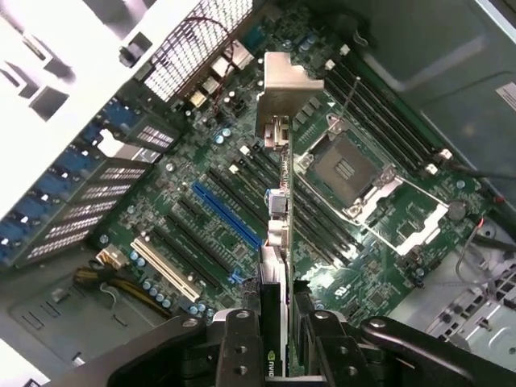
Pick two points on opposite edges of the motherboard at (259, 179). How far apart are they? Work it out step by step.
True span ~ 30.2 cm
Opposite edges: (175, 104), (398, 304)
Span in pixels = sqrt((398 - 175)**2 + (304 - 104)**2) = 300 px
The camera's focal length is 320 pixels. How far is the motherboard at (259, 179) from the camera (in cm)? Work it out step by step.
Depth = focal length * true span / span in pixels = 320 * 30.2 / 300 = 32.2 cm
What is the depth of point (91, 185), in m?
0.23
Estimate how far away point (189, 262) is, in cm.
31.7
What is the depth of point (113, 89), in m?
0.17
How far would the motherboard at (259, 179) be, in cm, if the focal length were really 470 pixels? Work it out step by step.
Depth = focal length * true span / span in pixels = 470 * 30.2 / 300 = 47.3 cm
